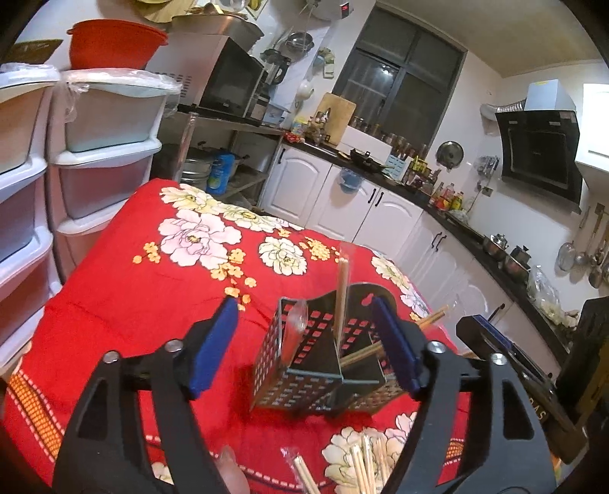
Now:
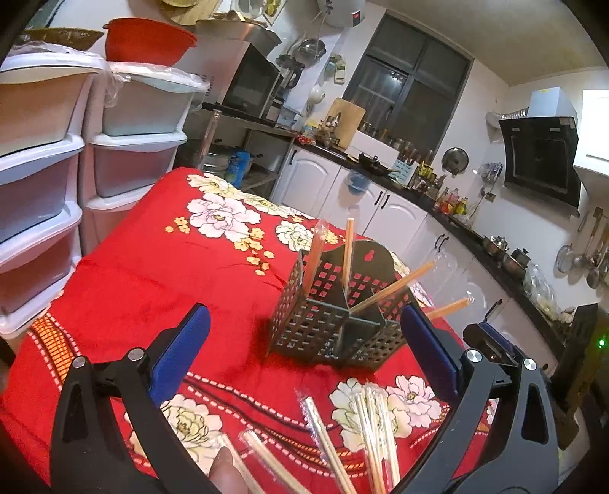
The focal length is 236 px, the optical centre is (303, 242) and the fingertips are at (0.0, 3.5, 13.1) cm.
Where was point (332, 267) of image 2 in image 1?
[321, 315]
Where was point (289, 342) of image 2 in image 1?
[274, 400]
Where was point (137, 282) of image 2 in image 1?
[104, 328]
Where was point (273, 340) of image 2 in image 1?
[256, 397]
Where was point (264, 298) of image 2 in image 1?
[245, 340]
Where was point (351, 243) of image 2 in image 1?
[345, 289]
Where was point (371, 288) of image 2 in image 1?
[368, 332]
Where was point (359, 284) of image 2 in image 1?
[355, 329]
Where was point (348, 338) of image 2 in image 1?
[343, 391]
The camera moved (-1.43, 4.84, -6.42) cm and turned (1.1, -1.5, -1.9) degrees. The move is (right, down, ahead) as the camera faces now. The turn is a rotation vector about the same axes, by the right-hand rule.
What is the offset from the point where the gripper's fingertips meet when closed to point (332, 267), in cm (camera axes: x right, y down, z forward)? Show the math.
In image 1: (321, 315)
Lens distortion: small
Without the rotation = (321, 315) rotated by (-1.1, 1.5, 1.9) degrees = (325, 321)
Shift in y = 321 - 267 = 54 px
Pixels from centre = 321 - 242 = 79 px
Depth = (focal length * move down - pixels from centre * move ahead) / shift = (236 * 4.84 - 79 * (-6.42)) / 54 = (1142.24 - (-507.18)) / 54 = 1649.42 / 54 = 30.5 cm
Right of the camera = (x - centre x) * depth / focal length = (332 - 303) * 30.5 / 236 = 3.7 cm
Down from the camera = (y - centre y) * depth / focal length = (267 - 242) * 30.5 / 236 = 3.2 cm
From the fingertips = (right, down, depth) - fingertips = (3.7, 3.2, 30.5) - (0.0, 3.5, 13.1) = (3.7, -0.3, 17.4) cm
Would closing now pinch that exact spot? no
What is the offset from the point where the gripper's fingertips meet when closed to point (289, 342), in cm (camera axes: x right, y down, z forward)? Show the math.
In image 1: (274, 400)
Lens distortion: too large to triangulate
Depth by eye: about 27.3 cm
Right of the camera: about -1.8 cm
Down from the camera: about 12.4 cm
From the fingertips = (right, down, depth) - fingertips = (-1.8, 12.4, 27.3) - (0.0, 3.5, 13.1) = (-1.8, 8.9, 14.2) cm
Would closing now pinch that exact spot? no
